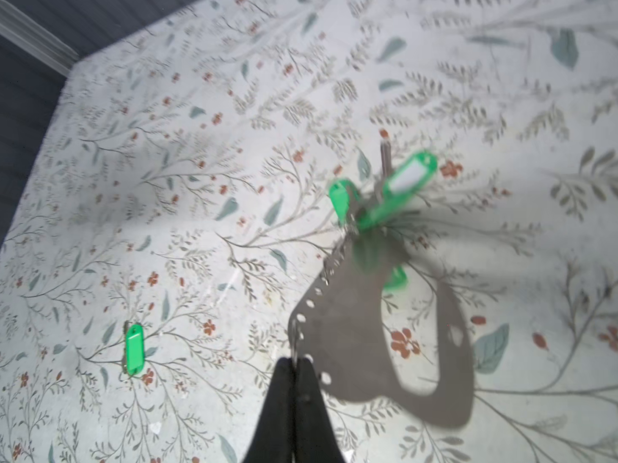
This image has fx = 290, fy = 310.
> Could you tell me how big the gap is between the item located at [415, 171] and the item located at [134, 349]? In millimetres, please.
259 millimetres
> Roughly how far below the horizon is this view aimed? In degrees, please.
61 deg
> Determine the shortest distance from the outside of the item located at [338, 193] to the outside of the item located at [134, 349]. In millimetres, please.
246 millimetres
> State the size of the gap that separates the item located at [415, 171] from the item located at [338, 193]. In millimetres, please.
13 millimetres
